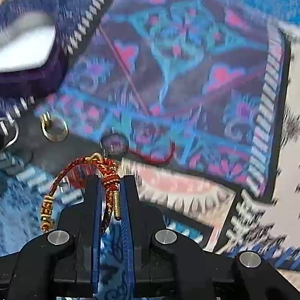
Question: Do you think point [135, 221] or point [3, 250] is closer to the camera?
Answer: point [135, 221]

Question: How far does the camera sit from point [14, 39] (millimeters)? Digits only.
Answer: 243

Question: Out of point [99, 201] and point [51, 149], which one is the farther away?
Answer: point [51, 149]

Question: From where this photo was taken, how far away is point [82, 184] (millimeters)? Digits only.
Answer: 184

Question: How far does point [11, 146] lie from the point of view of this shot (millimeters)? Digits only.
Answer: 196

